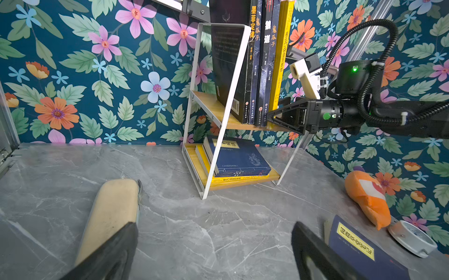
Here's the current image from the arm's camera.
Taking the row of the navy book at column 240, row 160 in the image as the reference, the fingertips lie below it.
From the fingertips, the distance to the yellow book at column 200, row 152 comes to 39.8 centimeters.
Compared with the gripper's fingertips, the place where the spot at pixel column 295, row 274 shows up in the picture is lower.
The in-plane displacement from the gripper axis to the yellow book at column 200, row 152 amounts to 4.2 centimeters left and 15.9 centimeters down.
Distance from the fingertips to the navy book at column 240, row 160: 37.3 centimeters.
